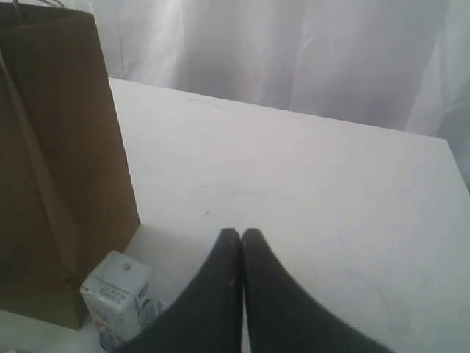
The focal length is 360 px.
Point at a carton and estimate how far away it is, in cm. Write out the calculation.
Position in the image: (118, 298)
Opposite edges: (88, 309), (150, 285)
Size in the image = sqrt((150 - 88)^2 + (309 - 285)^2) = 66 px
Real size: about 5.2 cm
Distance = focal length * real size / size in the image = 360 * 5.2 / 66 = 28.4 cm
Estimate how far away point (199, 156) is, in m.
0.589
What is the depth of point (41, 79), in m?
0.240
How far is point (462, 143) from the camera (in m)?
0.760
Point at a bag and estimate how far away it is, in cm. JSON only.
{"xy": [59, 162], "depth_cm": 27.9}
